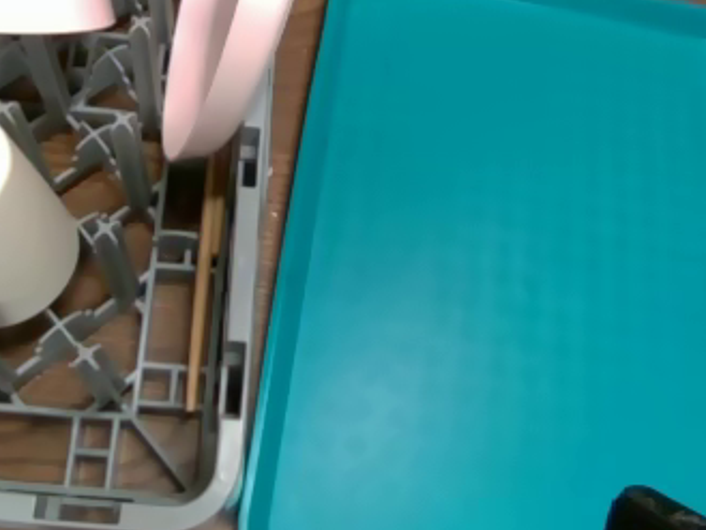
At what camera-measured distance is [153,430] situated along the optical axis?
0.334 meters

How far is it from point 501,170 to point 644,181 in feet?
0.302

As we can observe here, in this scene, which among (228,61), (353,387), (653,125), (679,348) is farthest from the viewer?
(653,125)

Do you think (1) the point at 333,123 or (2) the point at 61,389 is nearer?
(2) the point at 61,389

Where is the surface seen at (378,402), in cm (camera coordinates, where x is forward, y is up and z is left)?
(36.9, -7.2, -1.2)

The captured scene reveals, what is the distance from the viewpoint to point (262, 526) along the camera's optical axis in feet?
1.085

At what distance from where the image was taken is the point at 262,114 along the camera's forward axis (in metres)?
0.299

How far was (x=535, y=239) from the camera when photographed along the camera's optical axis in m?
0.422

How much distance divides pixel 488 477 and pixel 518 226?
0.146 meters

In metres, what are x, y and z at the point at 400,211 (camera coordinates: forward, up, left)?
(0.411, 0.031, -0.026)

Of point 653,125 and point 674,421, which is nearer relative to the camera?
point 674,421

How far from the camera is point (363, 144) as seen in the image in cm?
42.1

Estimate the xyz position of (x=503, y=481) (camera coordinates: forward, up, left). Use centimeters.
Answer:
(36.7, -11.1, -7.6)

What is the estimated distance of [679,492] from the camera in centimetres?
38.4

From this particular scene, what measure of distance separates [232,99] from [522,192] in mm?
220

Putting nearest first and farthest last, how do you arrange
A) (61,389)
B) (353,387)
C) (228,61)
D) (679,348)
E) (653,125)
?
(228,61) → (61,389) → (353,387) → (679,348) → (653,125)

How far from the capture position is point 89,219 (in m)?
0.335

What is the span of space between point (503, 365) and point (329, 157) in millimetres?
153

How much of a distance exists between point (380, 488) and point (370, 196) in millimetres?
162

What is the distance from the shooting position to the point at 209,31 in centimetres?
35.3

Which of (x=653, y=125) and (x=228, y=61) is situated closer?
(x=228, y=61)

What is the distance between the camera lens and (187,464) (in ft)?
1.092

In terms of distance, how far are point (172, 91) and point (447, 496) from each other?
0.249 m
